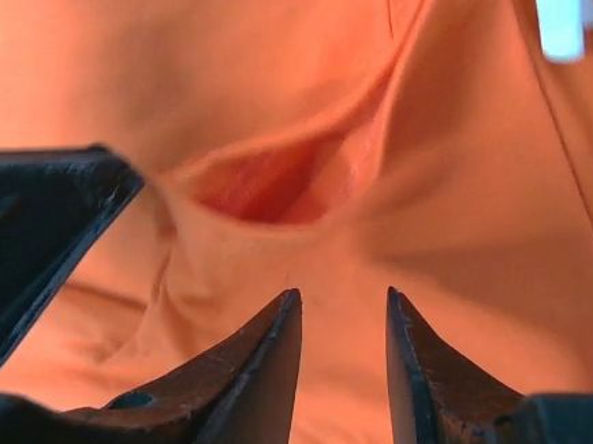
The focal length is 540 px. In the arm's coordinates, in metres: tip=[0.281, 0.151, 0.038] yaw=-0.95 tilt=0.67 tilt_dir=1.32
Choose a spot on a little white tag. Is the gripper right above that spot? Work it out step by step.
Little white tag: at (566, 4)
Where the gripper would land: (377, 272)
Error right in the picture ~ 0.048 m
Error up in the picture ~ 0.076 m
Picture right, in the arm's axes = (cos(yaw), sin(yaw)) = (cos(-0.95), sin(-0.95)) = (0.582, -0.813)
Picture up, in the arm's axes = (-sin(yaw), cos(yaw)) = (0.813, 0.582)
Move = error right * picture right + error up * picture up = 0.048 * (0.582, -0.813) + 0.076 * (0.813, 0.582) = (0.090, 0.005) m
New position = tip + move = (0.281, 0.151) + (0.090, 0.005) = (0.371, 0.156) m
Distance to move = sqrt(0.090**2 + 0.005**2) = 0.090 m
Lined up (within 0.02 m)? 0.090 >= 0.02, so no
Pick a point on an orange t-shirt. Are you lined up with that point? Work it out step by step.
Orange t-shirt: at (329, 90)
Where the gripper would land: (377, 272)
Error right in the picture ~ -0.015 m
Error up in the picture ~ 0.054 m
Picture right, in the arm's axes = (cos(yaw), sin(yaw)) = (cos(-0.95), sin(-0.95)) = (0.582, -0.813)
Picture up, in the arm's axes = (-sin(yaw), cos(yaw)) = (0.813, 0.582)
Move = error right * picture right + error up * picture up = -0.015 * (0.582, -0.813) + 0.054 * (0.813, 0.582) = (0.035, 0.044) m
New position = tip + move = (0.281, 0.151) + (0.035, 0.044) = (0.316, 0.195) m
Distance to move = sqrt(0.035**2 + 0.044**2) = 0.056 m
Lined up (within 0.02 m)? 0.056 >= 0.02, so no
